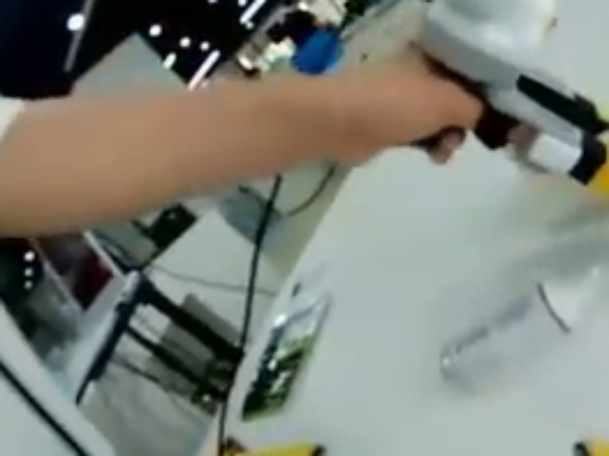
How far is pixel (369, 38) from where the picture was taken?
Approximately 2.949 m
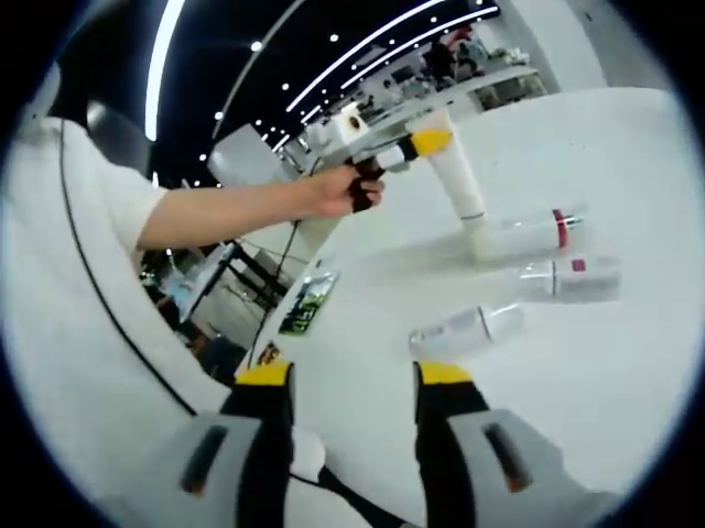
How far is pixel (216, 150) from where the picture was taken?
Approximately 3.533 m
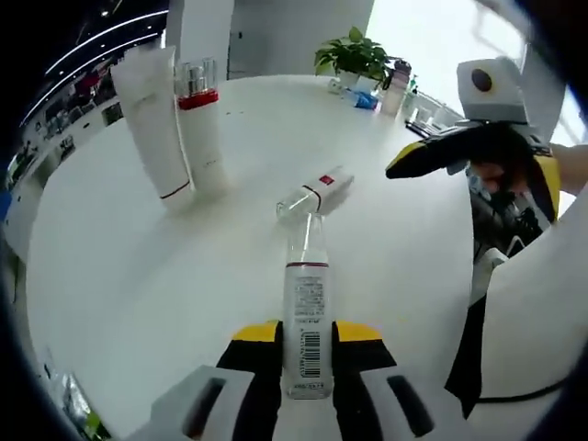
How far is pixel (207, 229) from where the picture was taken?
Approximately 0.191 m
